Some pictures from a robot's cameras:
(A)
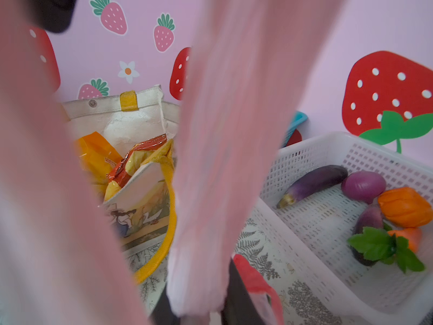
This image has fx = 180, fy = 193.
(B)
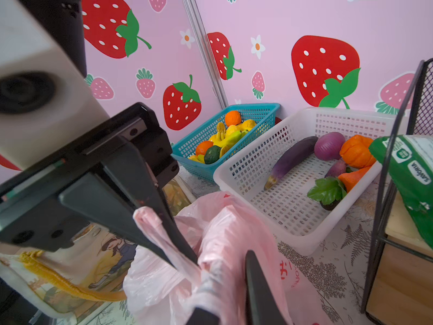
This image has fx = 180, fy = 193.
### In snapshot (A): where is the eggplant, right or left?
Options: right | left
right

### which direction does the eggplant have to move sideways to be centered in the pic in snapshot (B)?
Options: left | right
left

